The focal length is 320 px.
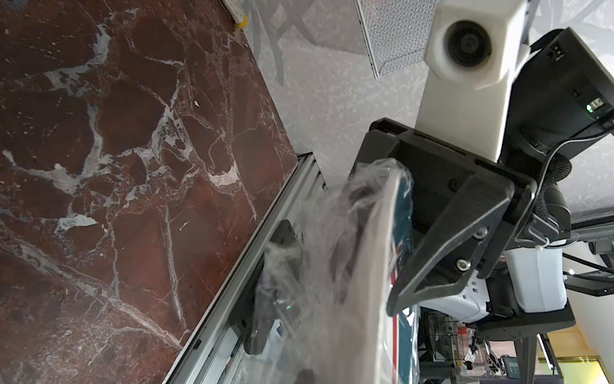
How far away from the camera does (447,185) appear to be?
0.564ft

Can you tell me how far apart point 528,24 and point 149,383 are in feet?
1.200

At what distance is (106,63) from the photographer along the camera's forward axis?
0.324m

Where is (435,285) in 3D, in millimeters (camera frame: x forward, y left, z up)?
(157, -67, -46)

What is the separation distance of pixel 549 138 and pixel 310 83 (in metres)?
0.504

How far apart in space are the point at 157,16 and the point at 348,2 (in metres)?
0.319

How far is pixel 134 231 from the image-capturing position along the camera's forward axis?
0.312 meters

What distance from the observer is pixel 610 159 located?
0.550 metres

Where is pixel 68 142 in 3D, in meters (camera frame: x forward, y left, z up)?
(0.279, 0.193, 0.037)

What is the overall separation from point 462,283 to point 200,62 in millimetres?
415

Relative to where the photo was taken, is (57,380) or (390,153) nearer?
(390,153)

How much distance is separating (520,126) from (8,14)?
1.235 ft

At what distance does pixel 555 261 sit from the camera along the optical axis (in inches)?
12.82

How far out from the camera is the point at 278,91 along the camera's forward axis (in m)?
0.670

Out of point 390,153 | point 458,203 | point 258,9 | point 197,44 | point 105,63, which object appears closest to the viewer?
point 458,203

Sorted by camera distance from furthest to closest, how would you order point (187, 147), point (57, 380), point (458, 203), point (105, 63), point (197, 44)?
1. point (197, 44)
2. point (187, 147)
3. point (105, 63)
4. point (57, 380)
5. point (458, 203)

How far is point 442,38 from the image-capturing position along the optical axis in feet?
0.473

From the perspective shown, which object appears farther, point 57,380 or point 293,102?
point 293,102

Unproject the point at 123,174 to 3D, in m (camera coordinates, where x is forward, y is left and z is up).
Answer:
(0.315, 0.170, 0.015)

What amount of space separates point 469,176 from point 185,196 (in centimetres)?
31.0

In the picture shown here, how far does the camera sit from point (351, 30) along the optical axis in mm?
580

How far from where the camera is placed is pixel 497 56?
13.2 cm

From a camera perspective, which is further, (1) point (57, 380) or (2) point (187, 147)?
(2) point (187, 147)
